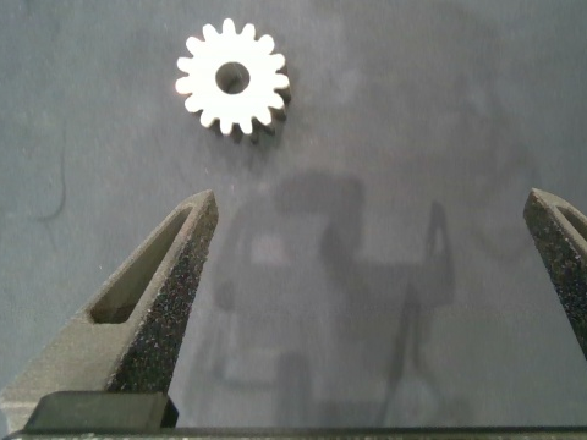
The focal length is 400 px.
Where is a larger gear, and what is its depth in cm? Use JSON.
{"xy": [235, 83], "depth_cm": 19.8}
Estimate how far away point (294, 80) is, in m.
0.211
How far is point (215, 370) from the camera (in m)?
0.220
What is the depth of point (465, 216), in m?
0.225
